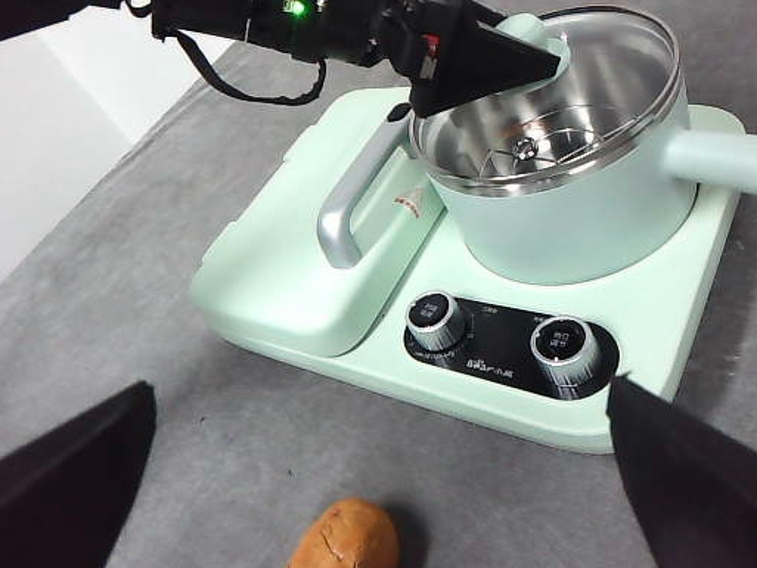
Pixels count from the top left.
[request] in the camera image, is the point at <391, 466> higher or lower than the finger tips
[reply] lower
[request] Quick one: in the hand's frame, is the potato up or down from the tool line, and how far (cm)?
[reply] down 21.2 cm
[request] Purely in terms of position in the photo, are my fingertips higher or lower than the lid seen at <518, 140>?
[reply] lower
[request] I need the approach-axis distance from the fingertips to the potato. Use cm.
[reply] 16.5 cm
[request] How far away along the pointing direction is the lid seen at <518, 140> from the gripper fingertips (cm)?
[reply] 31.5 cm
